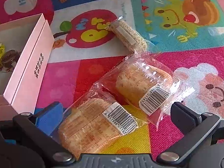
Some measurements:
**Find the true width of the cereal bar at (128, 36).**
3.0 centimeters.

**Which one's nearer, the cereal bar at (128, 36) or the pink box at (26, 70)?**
The pink box.

